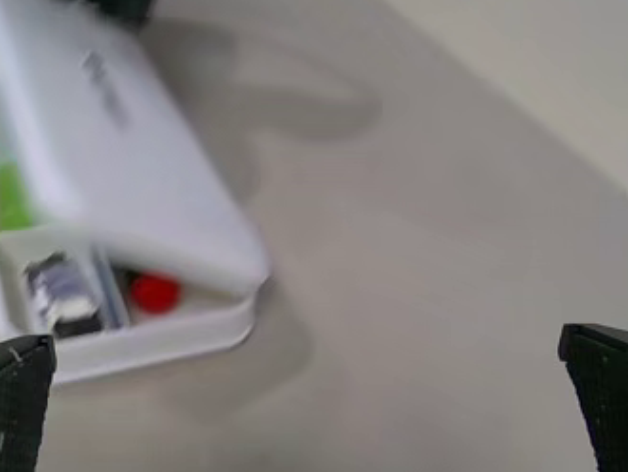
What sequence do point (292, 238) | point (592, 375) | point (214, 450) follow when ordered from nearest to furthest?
1. point (592, 375)
2. point (214, 450)
3. point (292, 238)

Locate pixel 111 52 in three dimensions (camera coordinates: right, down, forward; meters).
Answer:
(-0.092, -0.083, 0.338)

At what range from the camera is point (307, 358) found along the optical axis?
26.4 cm

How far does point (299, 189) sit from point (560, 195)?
0.134 m

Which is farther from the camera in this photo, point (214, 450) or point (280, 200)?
point (280, 200)

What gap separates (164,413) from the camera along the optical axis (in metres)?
0.236

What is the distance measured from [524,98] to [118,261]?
0.302 metres

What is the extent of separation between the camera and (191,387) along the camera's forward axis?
246mm

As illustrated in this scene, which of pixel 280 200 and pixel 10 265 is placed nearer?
pixel 10 265

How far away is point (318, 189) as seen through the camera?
348 mm

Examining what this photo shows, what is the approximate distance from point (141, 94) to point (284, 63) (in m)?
0.144

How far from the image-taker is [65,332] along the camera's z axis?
235mm

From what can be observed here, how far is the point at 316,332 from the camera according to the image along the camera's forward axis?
0.902ft

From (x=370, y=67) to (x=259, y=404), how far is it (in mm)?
275

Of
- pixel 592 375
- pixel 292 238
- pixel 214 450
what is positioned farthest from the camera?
pixel 292 238

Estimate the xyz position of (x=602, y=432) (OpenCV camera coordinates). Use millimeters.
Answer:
(36, 25, 95)

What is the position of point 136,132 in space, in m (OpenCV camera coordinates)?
(-0.070, -0.041, 0.294)

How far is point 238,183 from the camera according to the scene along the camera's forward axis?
0.341 metres

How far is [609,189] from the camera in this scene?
15.63 inches

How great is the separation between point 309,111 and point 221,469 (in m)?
0.231

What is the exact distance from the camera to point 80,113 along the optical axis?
0.930 feet

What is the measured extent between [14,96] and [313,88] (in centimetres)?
19.1

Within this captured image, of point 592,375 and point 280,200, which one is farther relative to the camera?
point 280,200
